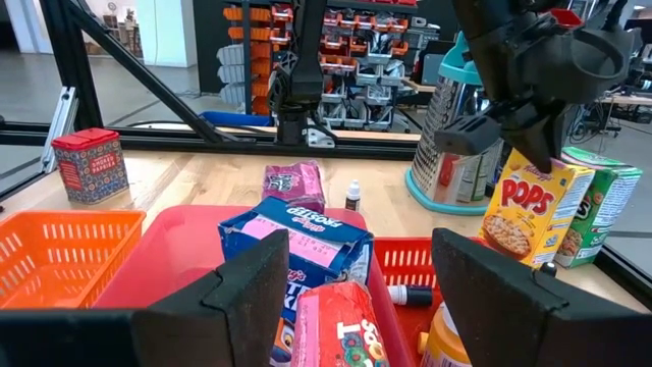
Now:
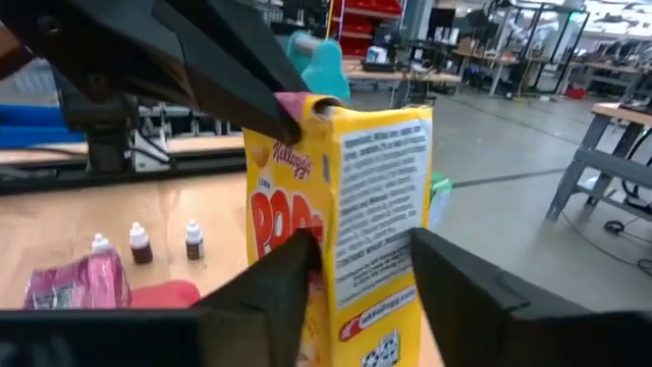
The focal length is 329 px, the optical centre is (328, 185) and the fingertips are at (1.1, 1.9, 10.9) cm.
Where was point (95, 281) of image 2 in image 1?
[305, 176]
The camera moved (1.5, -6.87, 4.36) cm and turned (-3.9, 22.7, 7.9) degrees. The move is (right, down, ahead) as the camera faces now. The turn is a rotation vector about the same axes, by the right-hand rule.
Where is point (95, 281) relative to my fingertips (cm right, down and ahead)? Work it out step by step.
Same point in image 1: (305, 176)
Lens distortion: small
Without the rotation = (305, 176) rotated by (3.9, -22.7, -7.9) degrees = (160, 164)
Disparity in y = 164 - 281 = -117 px
Pixels from centre = 164 - 185 = -21 px
Depth = (focal length * move down - pixels from centre * move ahead) / disparity = (329 * (-6.87) - (-21) * 4.36) / (-117) = (-2260.23 - (-91.56)) / (-117) = -2168.67 / (-117) = 18.5 cm
Right of the camera ≈ -13.3 cm
Down from the camera ≈ 5.5 cm
Offset = (right, down, depth) - fingertips = (-13.3, 5.5, 18.5) - (1.1, 1.9, 10.9) = (-14.4, 3.6, 7.6) cm
Would closing now pinch that exact spot? no
